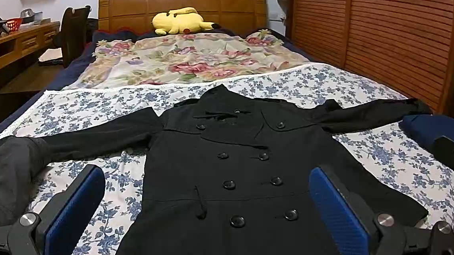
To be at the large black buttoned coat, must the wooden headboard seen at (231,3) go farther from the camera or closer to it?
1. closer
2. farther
1
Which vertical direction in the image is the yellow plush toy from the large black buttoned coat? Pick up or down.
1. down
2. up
2
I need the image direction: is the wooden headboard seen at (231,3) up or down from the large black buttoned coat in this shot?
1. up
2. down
1
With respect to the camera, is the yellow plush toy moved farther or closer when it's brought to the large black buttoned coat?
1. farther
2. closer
2
